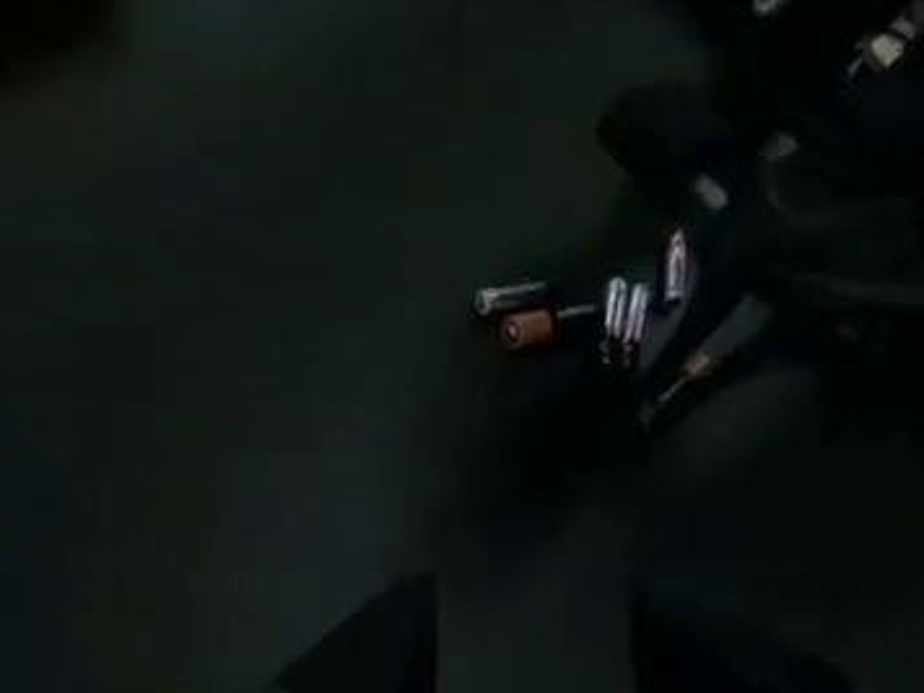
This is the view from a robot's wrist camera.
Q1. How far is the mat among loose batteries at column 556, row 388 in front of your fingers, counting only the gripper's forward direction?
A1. Around 25.9 cm forward.

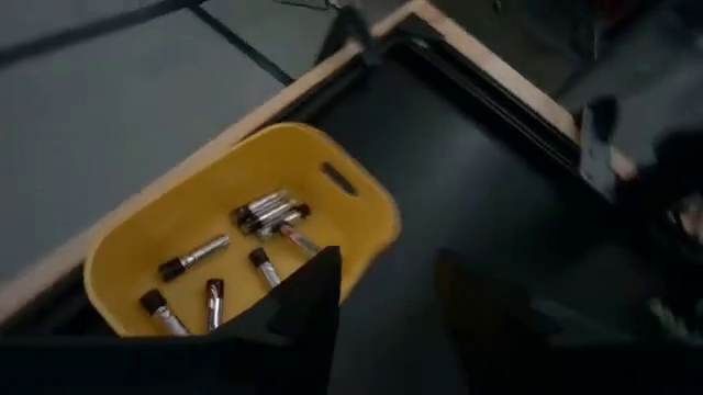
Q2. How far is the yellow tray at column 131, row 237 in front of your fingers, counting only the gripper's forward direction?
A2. Around 6.2 cm forward.

